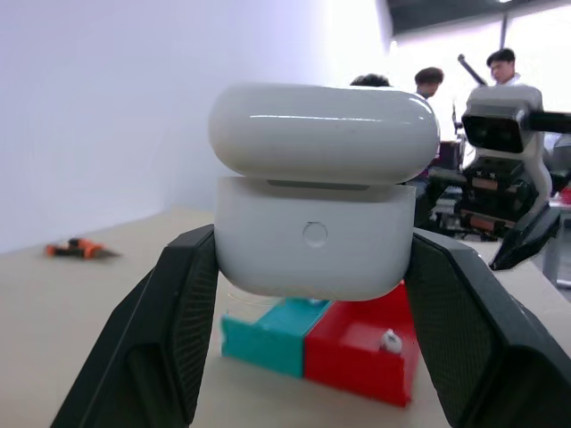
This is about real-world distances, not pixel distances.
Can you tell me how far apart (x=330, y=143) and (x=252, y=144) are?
1.7cm

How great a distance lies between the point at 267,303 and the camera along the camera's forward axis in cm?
41.2

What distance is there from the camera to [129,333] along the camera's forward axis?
6.1cm

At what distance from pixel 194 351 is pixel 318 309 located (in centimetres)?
31.3

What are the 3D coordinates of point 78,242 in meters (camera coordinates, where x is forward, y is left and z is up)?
(0.580, 0.345, -0.046)

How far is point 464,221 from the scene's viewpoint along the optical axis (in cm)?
27.2

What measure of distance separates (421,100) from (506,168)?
21.9cm

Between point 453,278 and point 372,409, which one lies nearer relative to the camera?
point 453,278

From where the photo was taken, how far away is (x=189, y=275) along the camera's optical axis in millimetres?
73

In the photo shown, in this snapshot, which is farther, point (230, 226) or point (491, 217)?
point (491, 217)

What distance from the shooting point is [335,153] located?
75 mm

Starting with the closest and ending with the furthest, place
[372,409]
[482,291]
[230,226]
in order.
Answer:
[482,291]
[230,226]
[372,409]

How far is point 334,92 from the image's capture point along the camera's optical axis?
7.7 cm

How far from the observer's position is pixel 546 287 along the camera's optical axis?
45.6 centimetres

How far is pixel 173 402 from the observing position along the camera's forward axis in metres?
0.066

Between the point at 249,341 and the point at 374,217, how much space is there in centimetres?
24.5

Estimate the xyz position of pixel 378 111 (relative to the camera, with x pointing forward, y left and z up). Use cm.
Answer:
(7.5, -2.0, 2.2)
